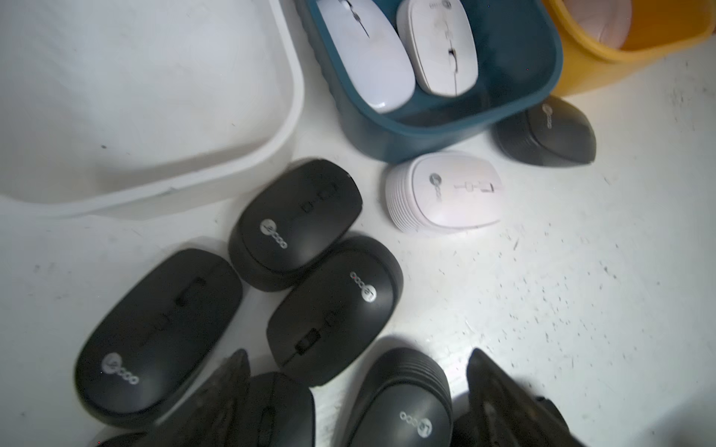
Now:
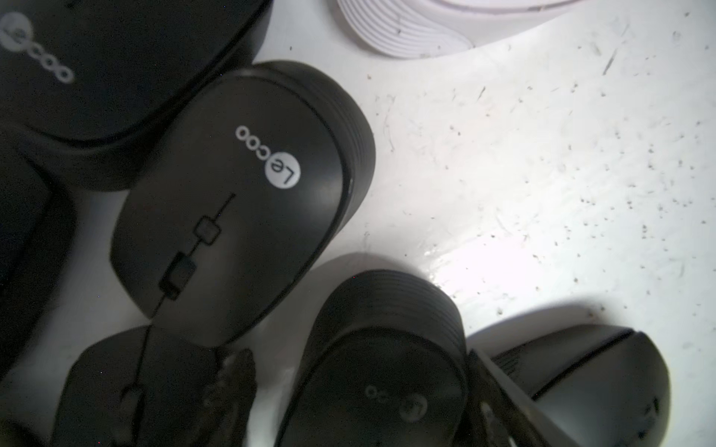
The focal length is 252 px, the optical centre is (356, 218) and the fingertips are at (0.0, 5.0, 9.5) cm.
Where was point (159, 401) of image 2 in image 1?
[282, 418]
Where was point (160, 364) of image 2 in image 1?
[283, 396]
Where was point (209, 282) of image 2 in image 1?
[324, 346]
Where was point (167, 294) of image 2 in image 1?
[299, 351]
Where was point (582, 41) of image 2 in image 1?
[502, 233]
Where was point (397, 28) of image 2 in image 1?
[415, 228]
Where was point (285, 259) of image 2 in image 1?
[362, 337]
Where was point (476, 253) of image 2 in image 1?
[455, 343]
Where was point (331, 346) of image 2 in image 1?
[382, 388]
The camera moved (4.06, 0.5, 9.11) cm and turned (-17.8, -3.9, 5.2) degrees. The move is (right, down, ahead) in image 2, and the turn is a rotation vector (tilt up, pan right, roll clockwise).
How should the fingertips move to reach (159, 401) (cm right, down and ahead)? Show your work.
Match in image 1: (282, 418)
Lens distortion: small
Without the rotation = (282, 418) rotated by (17.8, 3.9, -5.2) degrees = (323, 315)
Parallax in x = 323 - 159 = 164 px
Pixels from centre = 323 - 356 = -33 px
Depth = (focal length * move right - pixels from centre * move ahead) / parallax = (252 * 4.06 - (-33) * 9.11) / 164 = (1023.12 - (-300.63)) / 164 = 1323.75 / 164 = 8.1 cm
Right of the camera ~ -6.3 cm
Down from the camera ~ 5.5 cm
From the fingertips = (right, down, depth) - fingertips = (-6.3, 5.5, 8.1) - (0.0, 5.0, 9.5) = (-6.3, 0.5, -1.4) cm
Is that point where the fingertips would close? no
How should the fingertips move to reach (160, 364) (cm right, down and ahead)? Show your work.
Match in image 1: (283, 396)
Lens distortion: small
Without the rotation = (283, 396) rotated by (17.8, 3.9, -5.2) degrees = (321, 300)
Parallax in x = 321 - 160 = 161 px
Pixels from centre = 321 - 356 = -35 px
Depth = (focal length * move right - pixels from centre * move ahead) / parallax = (252 * 4.06 - (-35) * 9.11) / 161 = (1023.12 - (-318.85)) / 161 = 1341.97 / 161 = 8.3 cm
Right of the camera ~ -6.5 cm
Down from the camera ~ 4.5 cm
From the fingertips = (right, down, depth) - fingertips = (-6.5, 4.5, 8.3) - (0.0, 5.0, 9.5) = (-6.5, -0.5, -1.2) cm
Is that point where the fingertips would close? no
